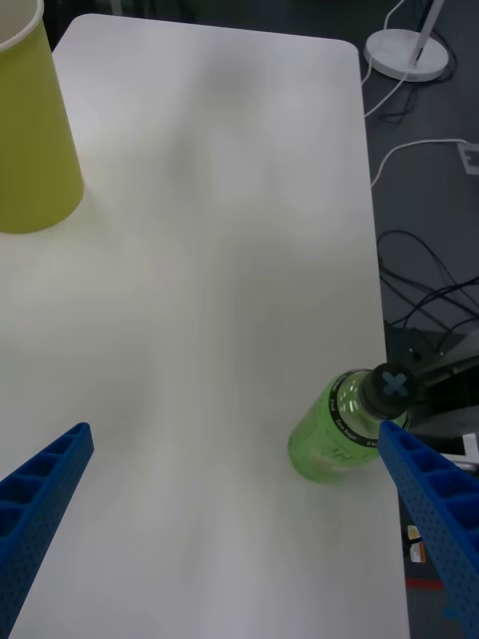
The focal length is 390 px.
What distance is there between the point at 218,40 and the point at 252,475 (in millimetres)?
856

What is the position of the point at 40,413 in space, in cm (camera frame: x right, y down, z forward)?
(-21.3, 10.0, 42.1)

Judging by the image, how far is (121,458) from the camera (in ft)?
1.32

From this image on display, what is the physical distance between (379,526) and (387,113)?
7.087 ft

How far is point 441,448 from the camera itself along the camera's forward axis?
81.6cm

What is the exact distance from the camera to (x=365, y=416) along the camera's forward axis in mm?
256

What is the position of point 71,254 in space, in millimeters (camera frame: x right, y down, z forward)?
(-224, -91, 527)

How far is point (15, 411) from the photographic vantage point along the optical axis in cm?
42.1

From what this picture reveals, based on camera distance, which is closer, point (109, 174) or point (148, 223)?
point (148, 223)

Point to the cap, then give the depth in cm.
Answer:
(388, 390), 23.3 cm

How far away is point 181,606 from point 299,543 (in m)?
0.12

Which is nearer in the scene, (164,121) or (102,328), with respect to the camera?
(102,328)

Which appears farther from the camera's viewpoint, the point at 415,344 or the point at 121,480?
the point at 415,344

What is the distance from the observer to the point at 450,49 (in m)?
2.33

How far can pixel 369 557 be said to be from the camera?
0.37m

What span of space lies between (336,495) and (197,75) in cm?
76.1

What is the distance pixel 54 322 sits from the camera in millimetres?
475

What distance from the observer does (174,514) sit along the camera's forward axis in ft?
1.25
